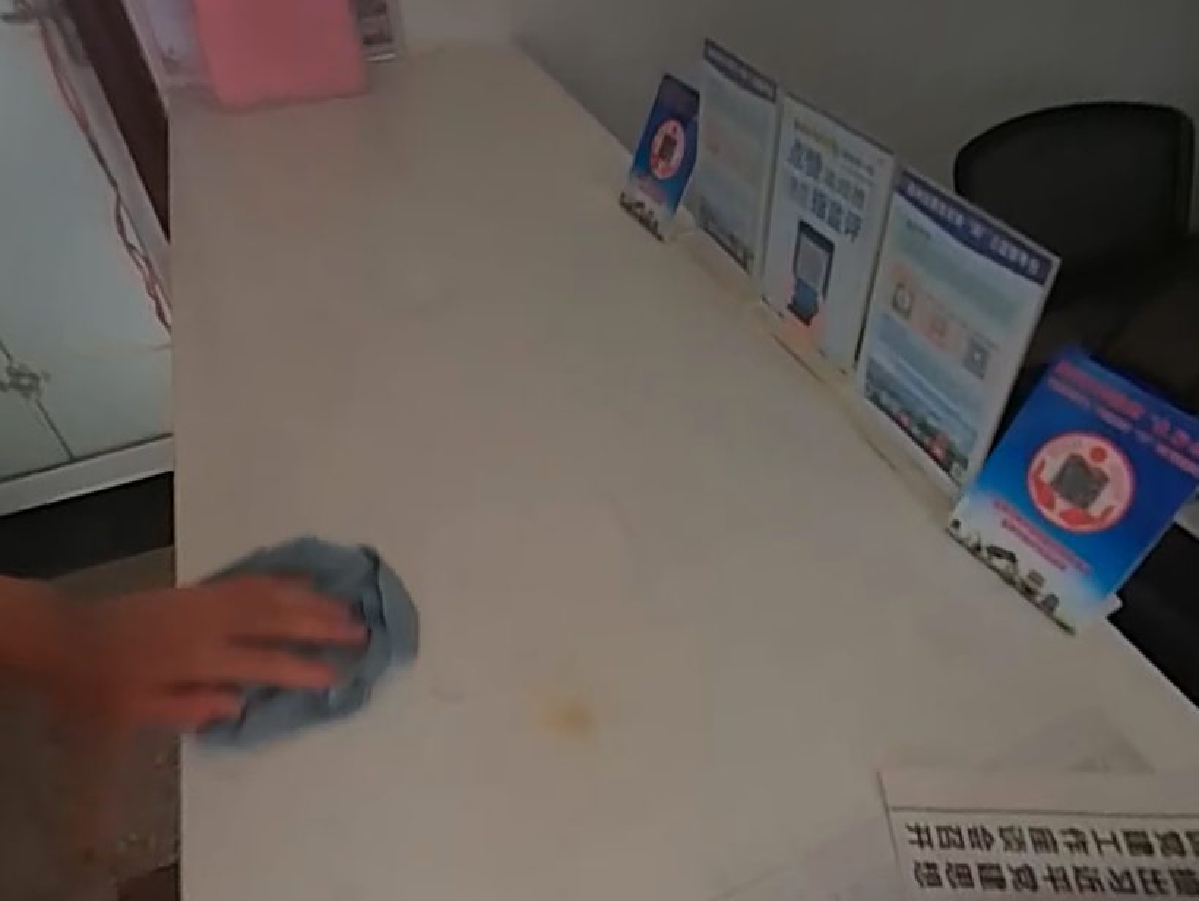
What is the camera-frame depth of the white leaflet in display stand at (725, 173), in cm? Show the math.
Edges: (708, 39), (756, 277)
True size across the view ≈ 25.2 cm
Size in the image = √((756 - 708)² + (277 - 39)²) = 243 px
Focal length ≈ 850 px
Distance from the camera = focal length · true size / size in the image = 850 · 25.2 / 243 = 88.1 cm
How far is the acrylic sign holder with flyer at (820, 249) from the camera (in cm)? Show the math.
Edges: (837, 119), (807, 358)
True size across the view ≈ 21.9 cm
Size in the image = √((837 - 807)² + (358 - 119)²) = 241 px
Distance from the camera = focal length · true size / size in the image = 850 · 21.9 / 241 = 77.2 cm
